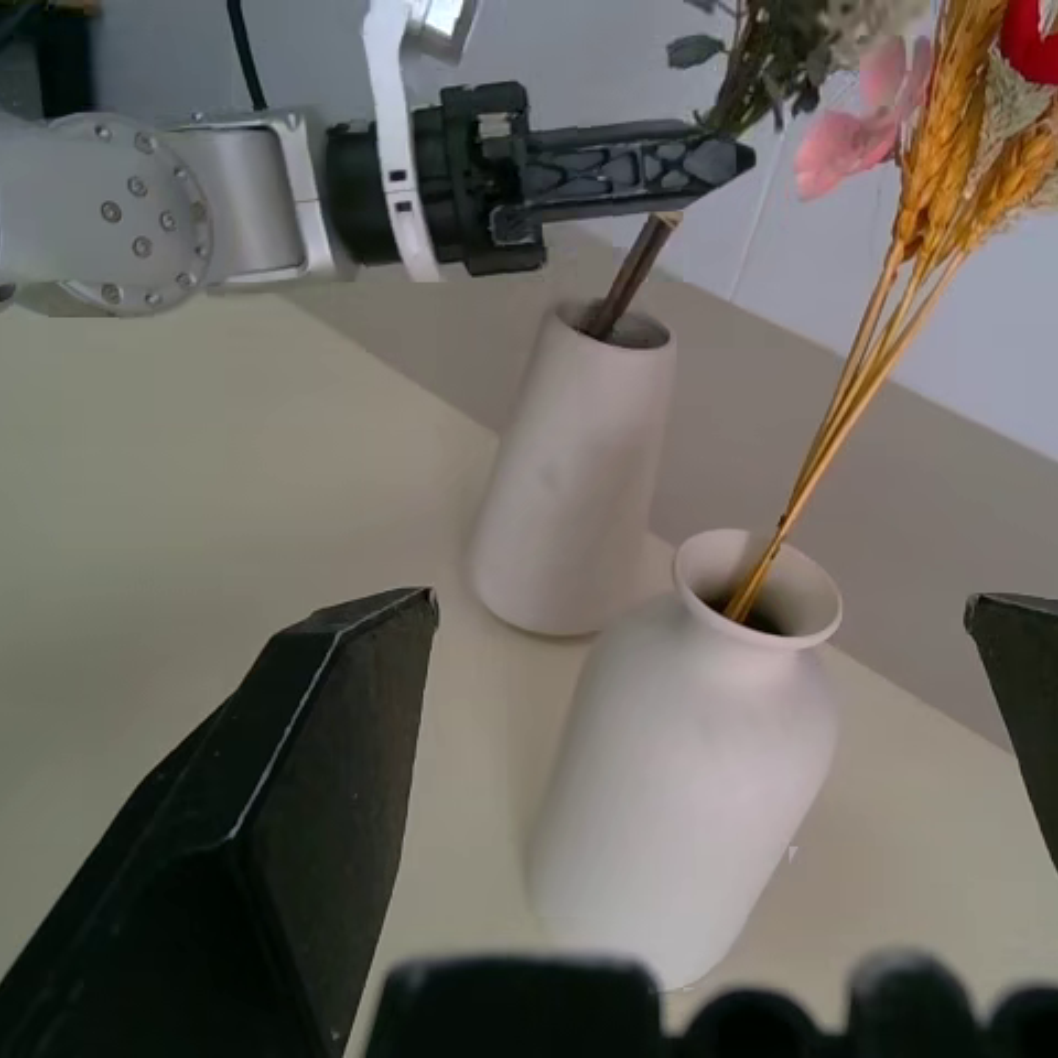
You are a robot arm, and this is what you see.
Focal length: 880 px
The vertical direction in the picture that takes the bottle vase near <684, 772> to the tapered vase near <571, 483> is up.
Against the tapered vase near <571, 483>, in depth from the camera, the bottle vase near <684, 772> is closer.
